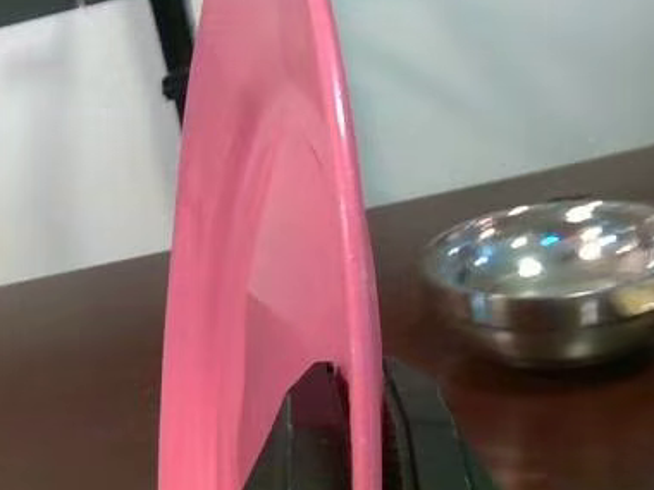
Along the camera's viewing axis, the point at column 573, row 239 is 470 mm out.
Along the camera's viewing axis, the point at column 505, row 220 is 499 mm out.
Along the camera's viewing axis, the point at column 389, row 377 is 90 mm out.
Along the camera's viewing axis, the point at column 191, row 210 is 219 mm out.
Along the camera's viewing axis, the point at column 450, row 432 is 80 mm out.
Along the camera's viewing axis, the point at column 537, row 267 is 462 mm out.
